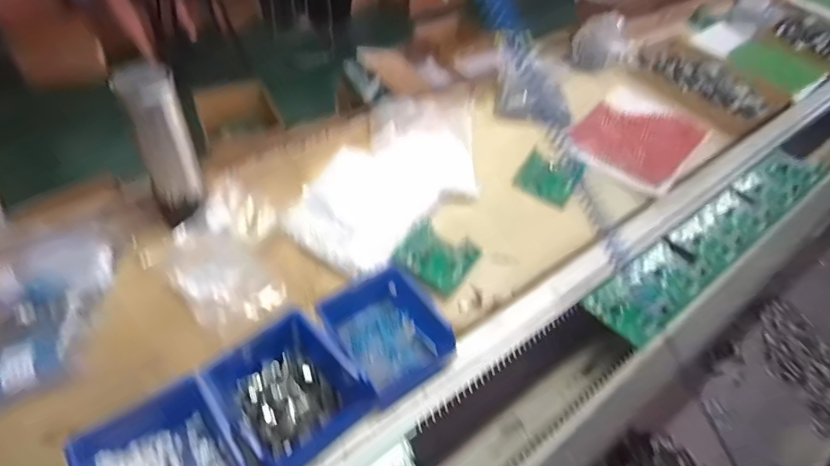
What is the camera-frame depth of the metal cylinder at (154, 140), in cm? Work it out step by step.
Edge pixels: (130, 62), (191, 215)
Physical span across the line of sight ≈ 20.3 cm
Span in pixels = √((191 - 130)² + (215 - 62)²) = 165 px
Focal length ≈ 480 px
Distance from the camera = focal length · physical span / span in pixels = 480 · 20.3 / 165 = 59.1 cm
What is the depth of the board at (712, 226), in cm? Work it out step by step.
Edge pixels: (696, 265), (757, 209)
Physical span across the line of sight ≈ 13.5 cm
Span in pixels = √((757 - 696)² + (265 - 209)²) = 83 px
Distance from the camera = focal length · physical span / span in pixels = 480 · 13.5 / 83 = 78.1 cm
